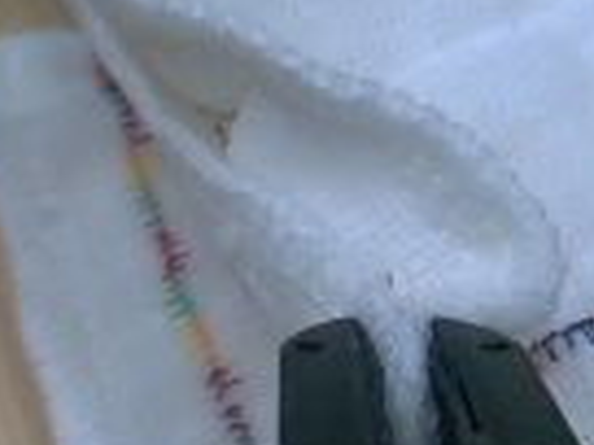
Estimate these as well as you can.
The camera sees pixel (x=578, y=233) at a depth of 5 inches.
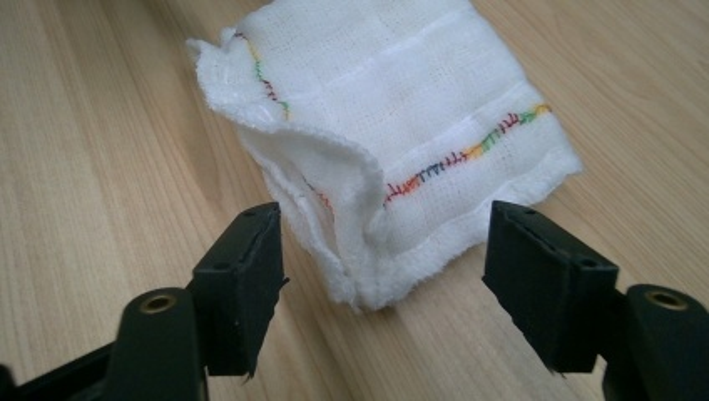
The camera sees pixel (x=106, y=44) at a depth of 7 inches.
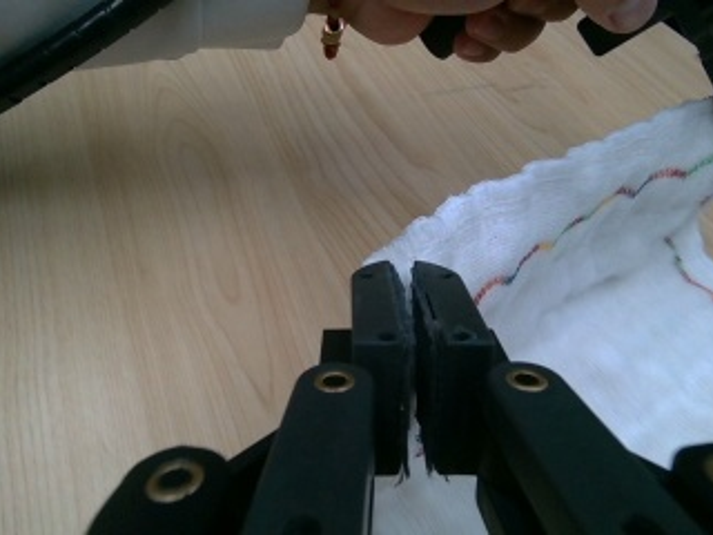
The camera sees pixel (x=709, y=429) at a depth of 8 inches.
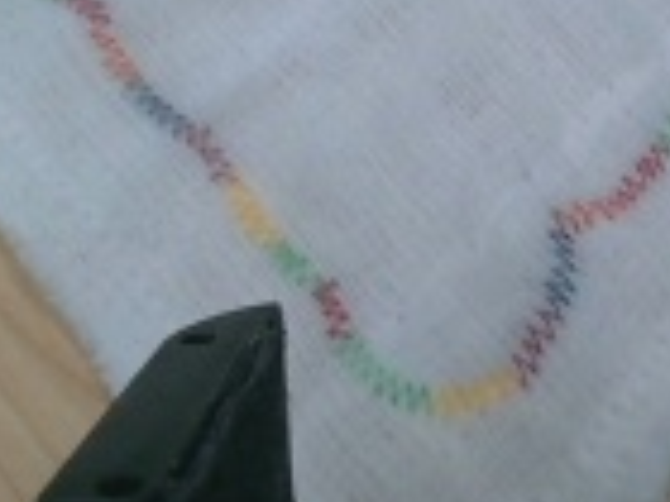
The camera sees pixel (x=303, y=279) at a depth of 6 inches.
